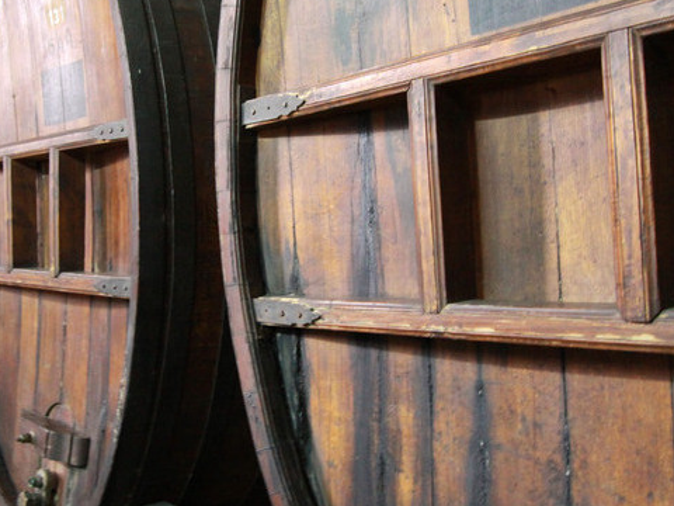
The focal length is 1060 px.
If I drew a straight line from the metal latch located at (56, 440) to the wooden plank located at (582, 30), how long would it be? Answer: ~8.6 ft.
The wooden plank located at (582, 30) is how far from the camera? Answer: ~7.6 ft.
Determine the additional camera distance of the metal latch located at (56, 440) over the large wooden barrel located at (531, 212). Answer: ~5.0 ft.
